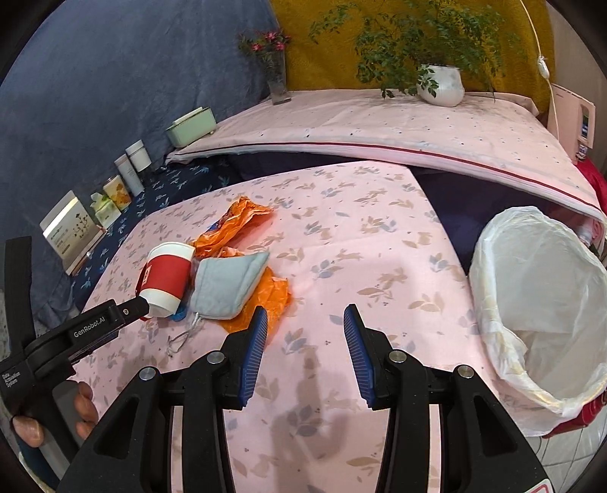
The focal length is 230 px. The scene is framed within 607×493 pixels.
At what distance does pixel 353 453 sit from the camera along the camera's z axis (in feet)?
0.409

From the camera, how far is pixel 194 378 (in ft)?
0.212

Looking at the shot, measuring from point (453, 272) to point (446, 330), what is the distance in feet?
0.217

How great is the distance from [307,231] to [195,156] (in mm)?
657

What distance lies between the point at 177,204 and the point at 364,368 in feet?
1.901

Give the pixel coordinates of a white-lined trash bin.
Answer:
(538, 303)

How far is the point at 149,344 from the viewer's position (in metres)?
0.235

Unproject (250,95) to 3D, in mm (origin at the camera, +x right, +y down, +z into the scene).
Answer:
(-294, -860, 1032)

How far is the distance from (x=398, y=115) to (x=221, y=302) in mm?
587

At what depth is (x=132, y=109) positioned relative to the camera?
62.6 cm

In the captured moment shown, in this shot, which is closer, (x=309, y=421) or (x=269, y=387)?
(x=309, y=421)

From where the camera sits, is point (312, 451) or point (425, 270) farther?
point (425, 270)

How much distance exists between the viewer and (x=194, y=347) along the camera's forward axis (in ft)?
0.726

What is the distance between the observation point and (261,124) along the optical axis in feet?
2.268

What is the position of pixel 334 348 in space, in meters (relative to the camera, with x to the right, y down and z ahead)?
(0.025, 0.080, 0.191)

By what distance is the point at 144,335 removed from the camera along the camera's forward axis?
0.247 metres

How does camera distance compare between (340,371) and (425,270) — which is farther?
(425,270)

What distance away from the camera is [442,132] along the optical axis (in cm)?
37.4
